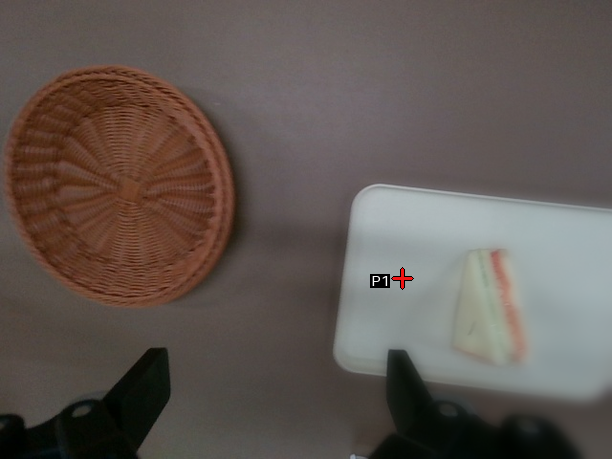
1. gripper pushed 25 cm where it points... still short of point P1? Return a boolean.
True
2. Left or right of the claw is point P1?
Right
